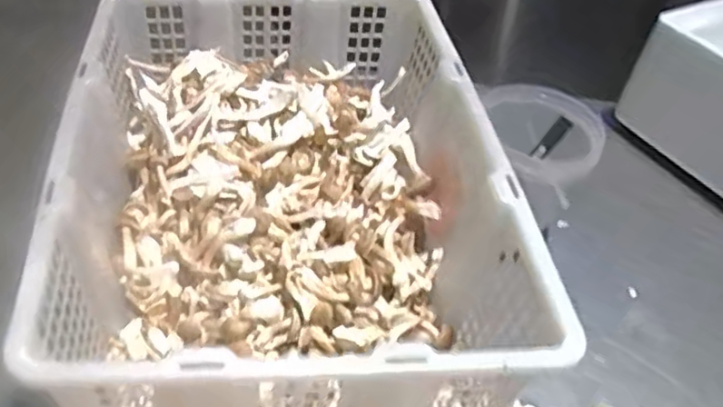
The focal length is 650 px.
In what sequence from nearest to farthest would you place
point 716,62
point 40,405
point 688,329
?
point 40,405 < point 688,329 < point 716,62

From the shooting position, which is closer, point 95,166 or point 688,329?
point 95,166

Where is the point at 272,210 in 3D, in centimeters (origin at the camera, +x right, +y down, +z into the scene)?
(-8.5, 0.6, 60.9)

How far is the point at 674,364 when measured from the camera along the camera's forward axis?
2.091ft

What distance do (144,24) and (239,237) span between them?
303 millimetres

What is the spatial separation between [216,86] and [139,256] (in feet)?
0.644

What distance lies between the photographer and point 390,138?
0.696m

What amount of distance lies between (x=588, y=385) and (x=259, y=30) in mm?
504

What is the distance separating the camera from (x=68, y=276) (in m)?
0.446

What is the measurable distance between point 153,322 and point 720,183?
2.255 ft

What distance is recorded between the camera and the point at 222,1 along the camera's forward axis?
73.0 cm

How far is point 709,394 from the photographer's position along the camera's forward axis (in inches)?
24.46

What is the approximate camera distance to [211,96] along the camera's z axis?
0.663 m

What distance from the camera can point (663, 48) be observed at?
0.818 meters

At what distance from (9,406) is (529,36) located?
3.787 feet

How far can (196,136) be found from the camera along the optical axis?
0.648 metres

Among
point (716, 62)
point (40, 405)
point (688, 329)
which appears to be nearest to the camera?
point (40, 405)

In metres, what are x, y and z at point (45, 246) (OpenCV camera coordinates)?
(-0.215, 0.029, 0.419)

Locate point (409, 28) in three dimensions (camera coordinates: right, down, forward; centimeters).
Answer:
(5.1, -19.7, 75.1)

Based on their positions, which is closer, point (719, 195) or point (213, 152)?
point (213, 152)

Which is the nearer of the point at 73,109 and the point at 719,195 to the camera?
the point at 73,109

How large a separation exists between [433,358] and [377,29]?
0.482 m

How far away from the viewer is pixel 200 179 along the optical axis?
62.8cm
